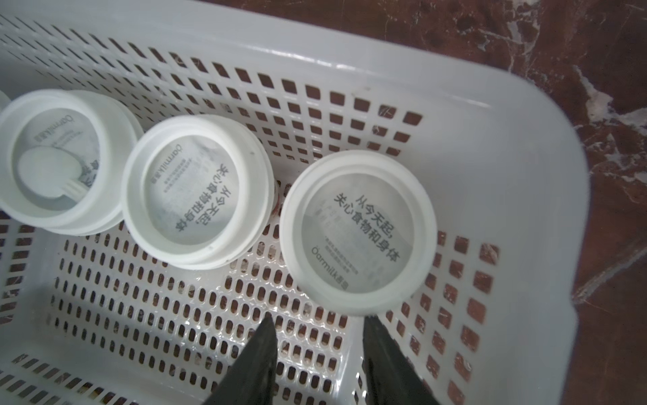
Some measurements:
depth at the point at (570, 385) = 0.16 m
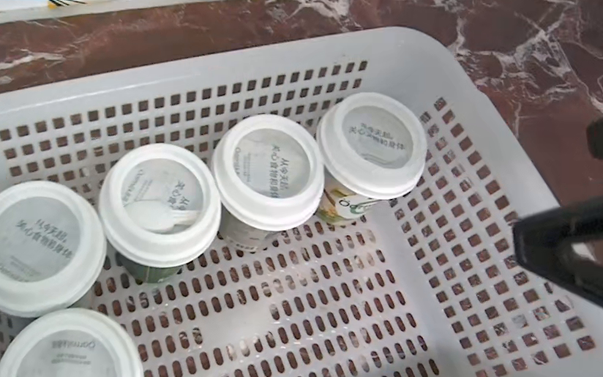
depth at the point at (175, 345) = 0.31 m
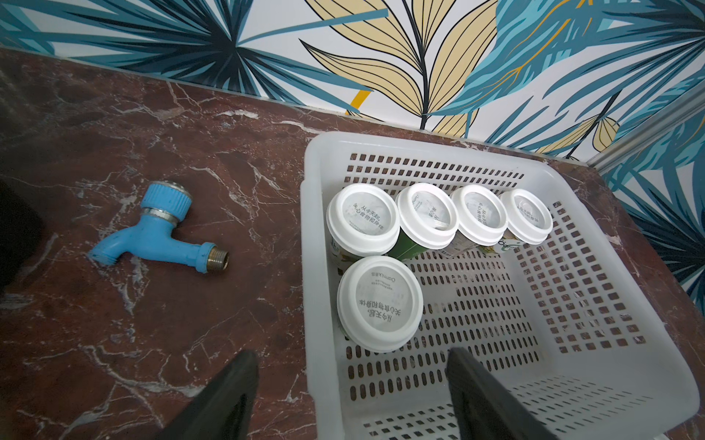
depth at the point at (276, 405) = 0.21 m
